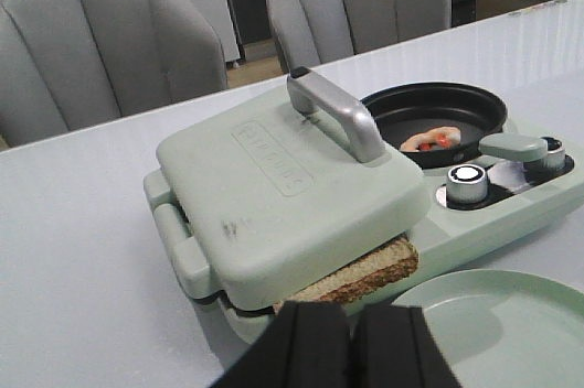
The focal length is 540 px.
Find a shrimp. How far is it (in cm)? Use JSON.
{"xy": [447, 136], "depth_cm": 53.5}
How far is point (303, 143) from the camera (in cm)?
45.1
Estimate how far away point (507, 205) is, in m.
0.442
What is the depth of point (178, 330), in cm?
45.2
